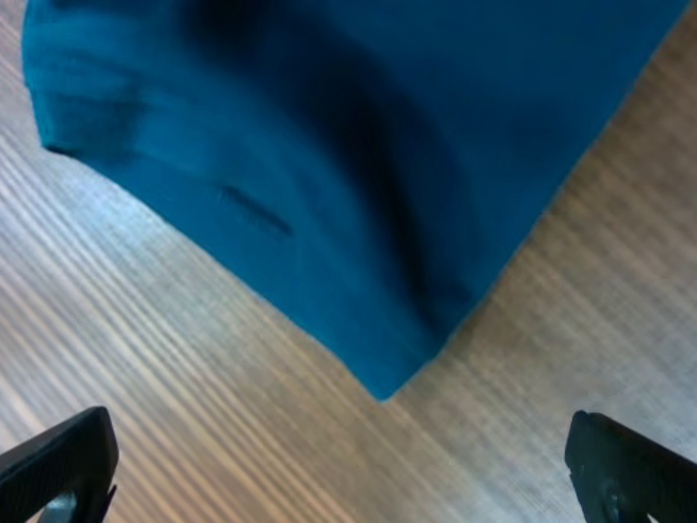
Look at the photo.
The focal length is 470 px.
Gripper pointing at the blue cloth located at (350, 137) with under 0.8 inches of offset from its axis? (yes/no) -> No
